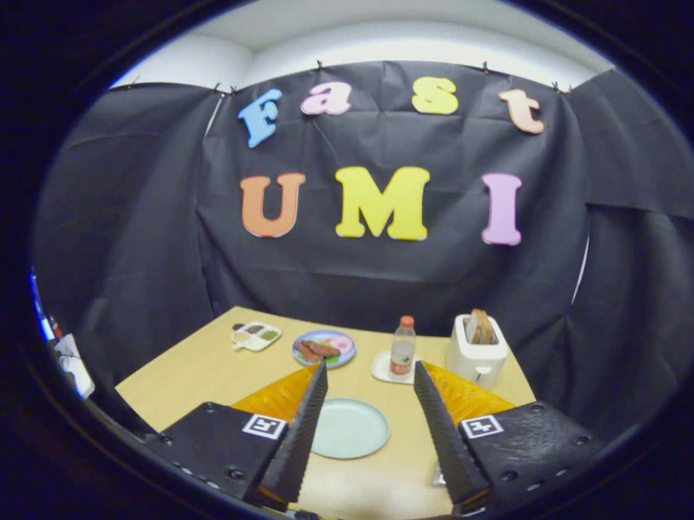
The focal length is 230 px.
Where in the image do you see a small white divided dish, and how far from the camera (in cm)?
(256, 336), 73.8 cm

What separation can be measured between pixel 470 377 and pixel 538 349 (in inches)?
26.20

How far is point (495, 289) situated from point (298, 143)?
1103mm

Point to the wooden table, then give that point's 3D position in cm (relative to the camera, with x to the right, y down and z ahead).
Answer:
[210, 373], at (-43.0, 38.1, 52.8)

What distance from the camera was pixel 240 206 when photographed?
3.350 ft

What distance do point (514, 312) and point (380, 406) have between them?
70.7 cm

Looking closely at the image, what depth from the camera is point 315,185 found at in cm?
91.0

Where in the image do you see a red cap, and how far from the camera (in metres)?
(407, 322), 0.503 metres

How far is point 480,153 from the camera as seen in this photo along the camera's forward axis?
0.701 m

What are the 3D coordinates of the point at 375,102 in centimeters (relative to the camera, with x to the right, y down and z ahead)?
(9.4, -79.1, 77.8)

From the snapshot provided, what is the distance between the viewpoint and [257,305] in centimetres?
106.4

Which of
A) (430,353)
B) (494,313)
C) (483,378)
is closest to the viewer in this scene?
(483,378)

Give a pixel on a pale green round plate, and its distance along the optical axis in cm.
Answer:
[348, 427], 38.3 cm

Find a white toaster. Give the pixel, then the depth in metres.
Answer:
(478, 351), 0.420 metres

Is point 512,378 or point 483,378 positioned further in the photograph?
point 512,378

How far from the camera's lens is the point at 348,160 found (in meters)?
0.857

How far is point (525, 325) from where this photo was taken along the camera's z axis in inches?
29.24

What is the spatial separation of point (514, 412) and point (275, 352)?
0.753 metres

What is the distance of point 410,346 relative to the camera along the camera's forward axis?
513 millimetres

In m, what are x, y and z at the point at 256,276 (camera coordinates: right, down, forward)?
(-0.422, 0.084, 1.028)

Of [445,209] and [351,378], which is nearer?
[351,378]

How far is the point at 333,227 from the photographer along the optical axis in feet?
3.016
